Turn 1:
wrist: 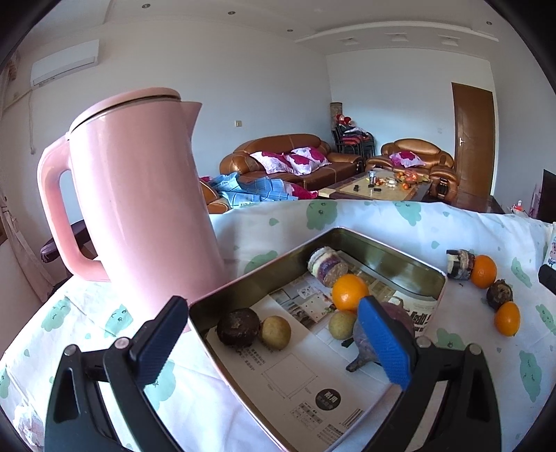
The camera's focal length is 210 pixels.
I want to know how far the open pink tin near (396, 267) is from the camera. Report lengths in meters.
0.206 m
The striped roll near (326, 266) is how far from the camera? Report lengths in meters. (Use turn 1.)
0.212 m
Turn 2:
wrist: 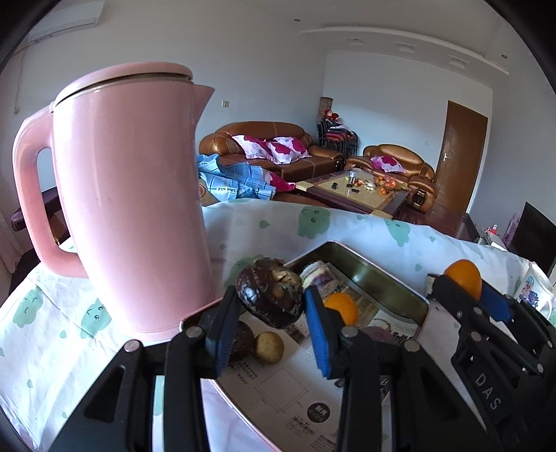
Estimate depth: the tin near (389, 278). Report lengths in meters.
0.208 m
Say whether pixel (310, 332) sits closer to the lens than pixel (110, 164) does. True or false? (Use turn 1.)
false
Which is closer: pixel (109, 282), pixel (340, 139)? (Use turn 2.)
pixel (109, 282)
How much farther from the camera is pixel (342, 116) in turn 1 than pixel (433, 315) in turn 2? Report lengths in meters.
3.279 m
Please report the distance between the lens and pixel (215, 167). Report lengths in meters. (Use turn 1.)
2.473 m
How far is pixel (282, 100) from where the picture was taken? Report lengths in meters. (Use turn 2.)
2.962 m
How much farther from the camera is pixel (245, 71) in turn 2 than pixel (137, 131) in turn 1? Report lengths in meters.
2.136 m
